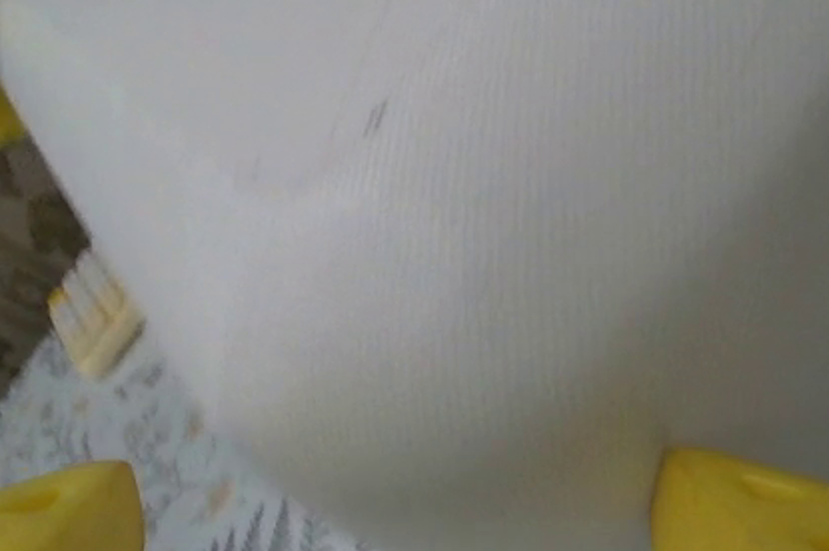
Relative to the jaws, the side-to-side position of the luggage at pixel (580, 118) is 0.020 meters to the right.
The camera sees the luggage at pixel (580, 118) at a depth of 0.084 meters.
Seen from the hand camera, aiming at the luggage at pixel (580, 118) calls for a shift up.
